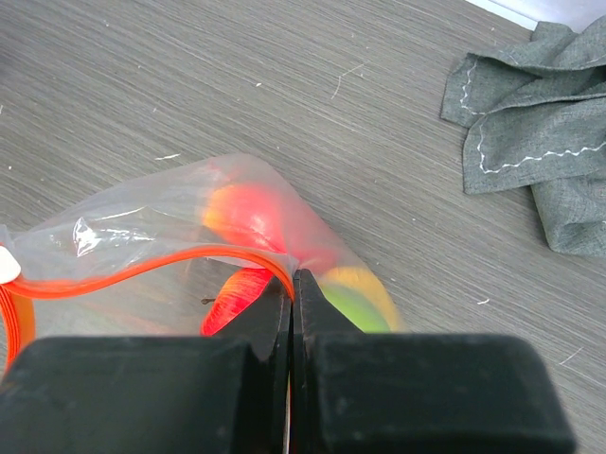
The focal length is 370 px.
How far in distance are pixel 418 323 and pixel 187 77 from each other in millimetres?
345

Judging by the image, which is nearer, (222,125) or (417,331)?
(417,331)

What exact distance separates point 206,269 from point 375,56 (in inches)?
11.43

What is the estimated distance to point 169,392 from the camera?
0.102 feet

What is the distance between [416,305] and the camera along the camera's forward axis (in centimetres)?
35.0

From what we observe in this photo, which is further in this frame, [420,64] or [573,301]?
[420,64]

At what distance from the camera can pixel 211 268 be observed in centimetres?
35.4

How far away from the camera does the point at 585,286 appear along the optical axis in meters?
0.356

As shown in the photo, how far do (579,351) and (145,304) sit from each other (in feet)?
1.340

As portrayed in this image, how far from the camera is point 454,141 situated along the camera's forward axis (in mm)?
386

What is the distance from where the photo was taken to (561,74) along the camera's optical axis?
36.0 cm

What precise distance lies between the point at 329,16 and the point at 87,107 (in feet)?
0.922

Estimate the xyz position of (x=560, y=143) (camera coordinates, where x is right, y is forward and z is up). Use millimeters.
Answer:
(245, 344, 82)

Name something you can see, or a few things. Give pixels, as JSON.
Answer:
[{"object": "zipper", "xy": [142, 269]}]

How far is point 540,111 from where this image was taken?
0.353 meters

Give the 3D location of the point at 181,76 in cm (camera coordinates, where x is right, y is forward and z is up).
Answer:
(-12.5, 39.7, 16.7)

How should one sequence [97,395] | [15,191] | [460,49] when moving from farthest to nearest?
1. [460,49]
2. [15,191]
3. [97,395]

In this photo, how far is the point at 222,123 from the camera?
38.6 cm
